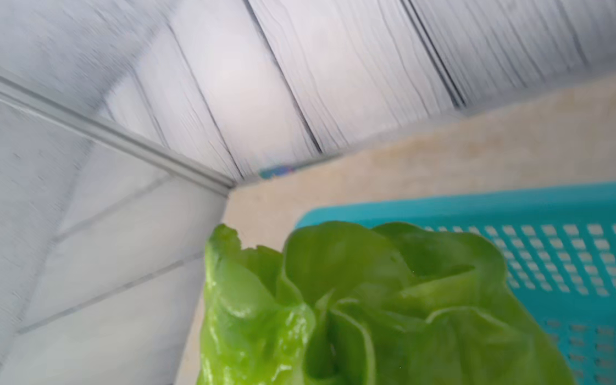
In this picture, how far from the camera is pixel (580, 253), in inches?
7.4 in
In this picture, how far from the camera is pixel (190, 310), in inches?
26.0 in
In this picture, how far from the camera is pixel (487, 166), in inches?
12.7 in
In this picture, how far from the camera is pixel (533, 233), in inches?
7.6 in
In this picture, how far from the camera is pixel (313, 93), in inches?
16.5 in
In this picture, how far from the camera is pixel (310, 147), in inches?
20.6 in
